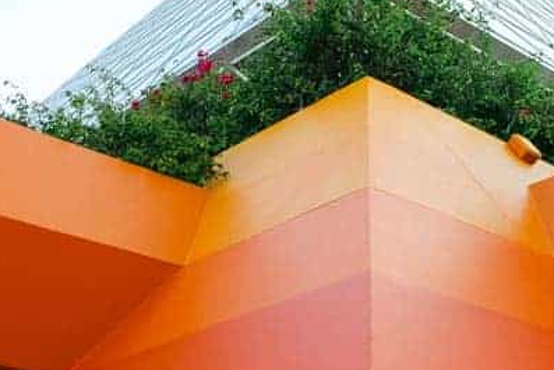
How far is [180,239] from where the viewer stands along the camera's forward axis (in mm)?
6059

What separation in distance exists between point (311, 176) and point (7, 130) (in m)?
2.28

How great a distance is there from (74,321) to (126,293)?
409 millimetres

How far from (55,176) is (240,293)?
5.86 ft

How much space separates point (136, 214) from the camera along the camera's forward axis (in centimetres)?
589

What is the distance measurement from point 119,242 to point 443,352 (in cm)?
271

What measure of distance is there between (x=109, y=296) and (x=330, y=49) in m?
3.64

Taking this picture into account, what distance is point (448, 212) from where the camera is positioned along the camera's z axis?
5091mm

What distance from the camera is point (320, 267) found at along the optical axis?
4.51 metres

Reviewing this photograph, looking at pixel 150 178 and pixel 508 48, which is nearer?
pixel 150 178

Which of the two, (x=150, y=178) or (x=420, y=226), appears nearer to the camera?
(x=420, y=226)

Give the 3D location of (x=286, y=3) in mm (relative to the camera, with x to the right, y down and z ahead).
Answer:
(133, -2306, 9467)

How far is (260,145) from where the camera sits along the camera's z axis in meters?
6.65

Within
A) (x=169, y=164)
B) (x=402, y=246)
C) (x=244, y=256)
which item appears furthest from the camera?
(x=169, y=164)

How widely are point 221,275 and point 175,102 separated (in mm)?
4217

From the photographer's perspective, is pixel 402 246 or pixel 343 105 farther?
pixel 343 105

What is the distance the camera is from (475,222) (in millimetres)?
5213

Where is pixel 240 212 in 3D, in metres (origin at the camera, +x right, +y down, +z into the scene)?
(-0.28, 0.22, 5.91)

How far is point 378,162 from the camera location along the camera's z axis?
5.09 m

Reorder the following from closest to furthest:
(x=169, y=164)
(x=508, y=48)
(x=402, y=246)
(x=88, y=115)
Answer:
(x=402, y=246) → (x=169, y=164) → (x=88, y=115) → (x=508, y=48)

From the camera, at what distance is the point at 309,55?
314 inches

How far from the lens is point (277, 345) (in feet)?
13.8

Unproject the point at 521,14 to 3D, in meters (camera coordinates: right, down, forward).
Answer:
(6.76, -4.72, 20.18)
